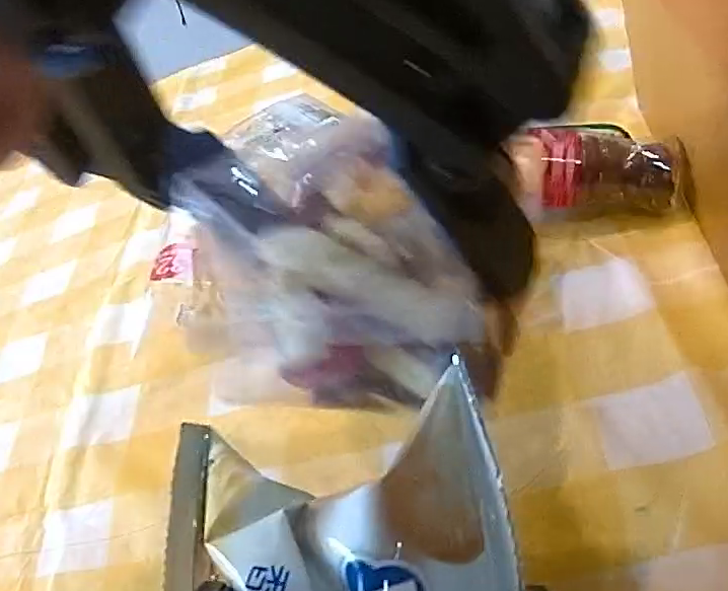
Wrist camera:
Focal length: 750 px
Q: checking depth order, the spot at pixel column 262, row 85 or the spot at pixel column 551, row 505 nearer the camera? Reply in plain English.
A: the spot at pixel column 551, row 505
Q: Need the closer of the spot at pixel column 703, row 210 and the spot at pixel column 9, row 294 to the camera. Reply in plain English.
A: I'd say the spot at pixel column 703, row 210.
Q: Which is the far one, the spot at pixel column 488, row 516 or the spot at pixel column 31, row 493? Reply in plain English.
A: The spot at pixel column 31, row 493 sits farther back.
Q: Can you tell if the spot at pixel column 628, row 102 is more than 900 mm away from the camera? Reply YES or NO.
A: NO.
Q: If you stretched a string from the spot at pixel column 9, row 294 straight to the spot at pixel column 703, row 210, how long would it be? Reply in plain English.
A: Just about 365 mm.
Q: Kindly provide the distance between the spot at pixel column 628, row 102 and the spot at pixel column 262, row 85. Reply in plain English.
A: roughly 250 mm
